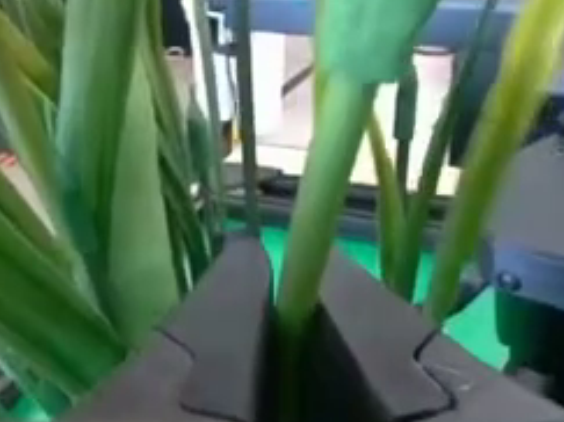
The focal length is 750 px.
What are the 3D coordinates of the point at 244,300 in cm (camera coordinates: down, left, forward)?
(1.0, 0.4, 8.4)

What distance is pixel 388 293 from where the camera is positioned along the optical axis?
0.285 feet

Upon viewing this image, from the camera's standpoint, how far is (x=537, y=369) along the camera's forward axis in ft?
0.799

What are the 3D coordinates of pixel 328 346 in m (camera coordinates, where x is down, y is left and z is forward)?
(0.014, -0.004, 0.078)

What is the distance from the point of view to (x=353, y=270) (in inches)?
3.73

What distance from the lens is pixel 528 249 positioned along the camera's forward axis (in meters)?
0.209

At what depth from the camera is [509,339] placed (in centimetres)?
24.8

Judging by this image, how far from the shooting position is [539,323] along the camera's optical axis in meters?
0.231

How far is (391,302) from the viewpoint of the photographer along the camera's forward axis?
8.4 cm

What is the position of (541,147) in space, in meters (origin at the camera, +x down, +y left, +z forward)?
(-0.022, -0.085, 0.257)

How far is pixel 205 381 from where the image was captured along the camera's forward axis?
0.066 metres

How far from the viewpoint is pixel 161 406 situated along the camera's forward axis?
0.061 m
